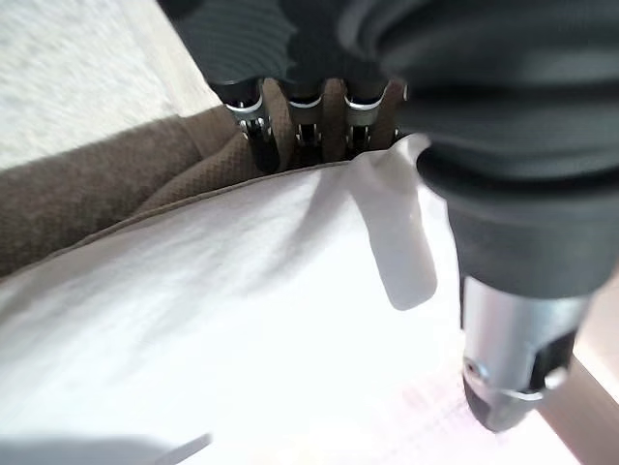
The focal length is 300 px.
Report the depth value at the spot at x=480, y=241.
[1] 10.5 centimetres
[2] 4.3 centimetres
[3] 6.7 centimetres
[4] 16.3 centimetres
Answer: 3
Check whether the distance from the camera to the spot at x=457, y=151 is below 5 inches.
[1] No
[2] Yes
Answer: 2
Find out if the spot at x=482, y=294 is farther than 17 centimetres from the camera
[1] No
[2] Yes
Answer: 1
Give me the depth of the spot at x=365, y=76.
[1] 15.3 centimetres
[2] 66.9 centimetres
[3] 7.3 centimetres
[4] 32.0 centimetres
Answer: 3
